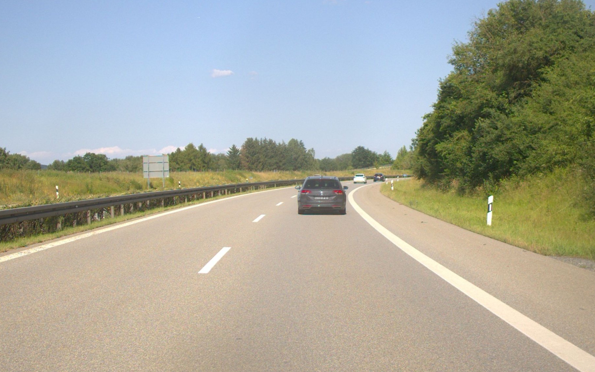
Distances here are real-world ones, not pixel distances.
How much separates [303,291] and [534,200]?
104 ft

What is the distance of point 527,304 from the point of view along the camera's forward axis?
13170 millimetres

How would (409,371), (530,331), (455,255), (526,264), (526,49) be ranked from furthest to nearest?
(526,49) > (455,255) > (526,264) > (530,331) > (409,371)

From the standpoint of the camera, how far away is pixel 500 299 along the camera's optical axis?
1370cm

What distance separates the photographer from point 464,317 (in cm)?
1197

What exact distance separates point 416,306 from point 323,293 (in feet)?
5.40

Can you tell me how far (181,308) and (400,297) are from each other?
294 centimetres

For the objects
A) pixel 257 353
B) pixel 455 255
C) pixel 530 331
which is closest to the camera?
pixel 257 353

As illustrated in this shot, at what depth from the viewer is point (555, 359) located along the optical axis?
9.37 metres

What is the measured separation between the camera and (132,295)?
44.7ft

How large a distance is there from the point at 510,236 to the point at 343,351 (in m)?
16.8

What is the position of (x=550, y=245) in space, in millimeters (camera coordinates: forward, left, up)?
(22127, -4995, -1160)

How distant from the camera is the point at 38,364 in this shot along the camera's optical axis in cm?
877

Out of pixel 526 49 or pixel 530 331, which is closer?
pixel 530 331

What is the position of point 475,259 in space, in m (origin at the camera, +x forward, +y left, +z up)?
(19.70, -3.13, -1.28)

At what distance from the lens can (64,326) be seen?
10931 millimetres

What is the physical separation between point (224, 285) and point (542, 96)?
41.6m

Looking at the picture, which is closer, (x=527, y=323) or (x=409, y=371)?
(x=409, y=371)

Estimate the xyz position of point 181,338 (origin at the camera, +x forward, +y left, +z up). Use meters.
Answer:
(10.24, 1.06, -1.38)

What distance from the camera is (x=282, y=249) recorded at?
72.4 feet

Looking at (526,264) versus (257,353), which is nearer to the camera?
(257,353)

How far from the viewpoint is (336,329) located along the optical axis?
36.0ft

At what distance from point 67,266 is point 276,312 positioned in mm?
6455
